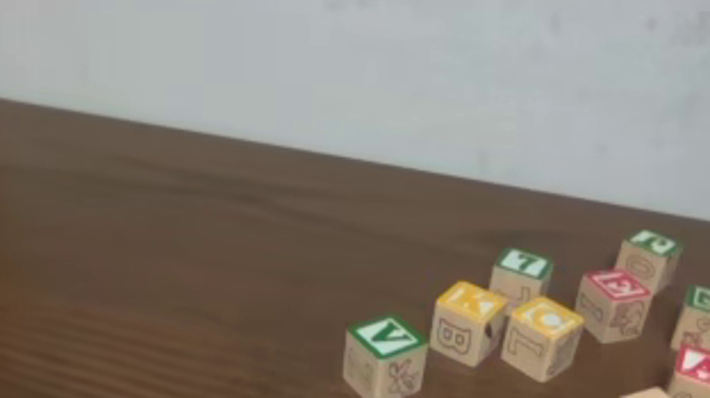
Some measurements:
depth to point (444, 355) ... 39.8 centimeters.
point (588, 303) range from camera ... 42.9 centimeters.
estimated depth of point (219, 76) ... 65.0 centimeters.
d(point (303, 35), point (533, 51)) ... 18.3 centimeters.
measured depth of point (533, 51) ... 57.6 centimeters.
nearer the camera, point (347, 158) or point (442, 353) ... Point (442, 353).
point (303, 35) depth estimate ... 61.8 centimeters.
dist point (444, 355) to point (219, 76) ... 35.6 centimeters.
